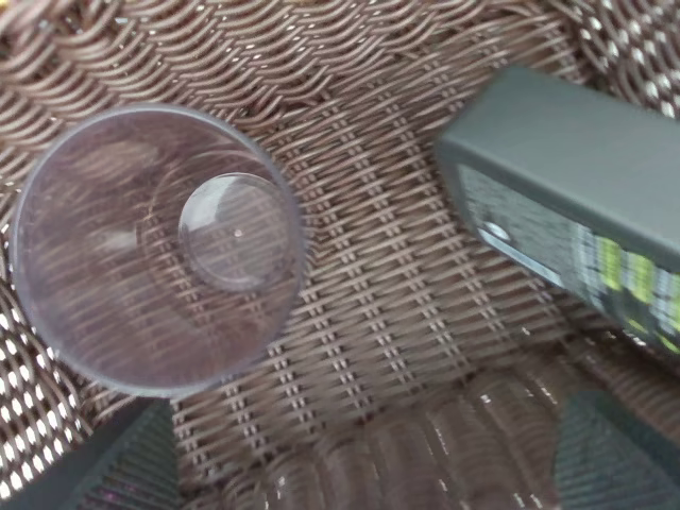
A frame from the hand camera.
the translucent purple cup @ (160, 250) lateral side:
left
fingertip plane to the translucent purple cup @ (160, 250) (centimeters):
12
